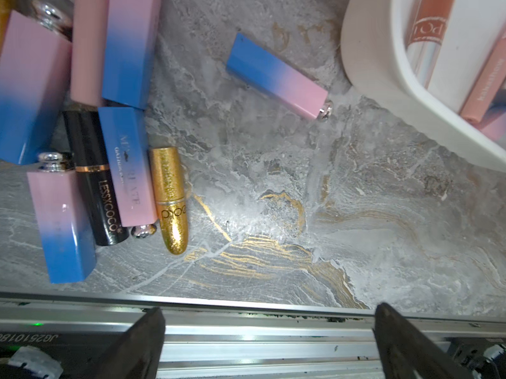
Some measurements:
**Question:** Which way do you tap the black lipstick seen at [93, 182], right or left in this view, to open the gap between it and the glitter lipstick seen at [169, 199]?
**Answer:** Left.

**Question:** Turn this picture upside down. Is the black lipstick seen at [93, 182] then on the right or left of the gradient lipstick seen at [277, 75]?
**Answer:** Right.

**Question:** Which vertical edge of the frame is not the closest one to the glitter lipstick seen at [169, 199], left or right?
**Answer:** Right.

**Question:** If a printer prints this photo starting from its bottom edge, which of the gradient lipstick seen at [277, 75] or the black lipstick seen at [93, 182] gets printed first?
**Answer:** The black lipstick.

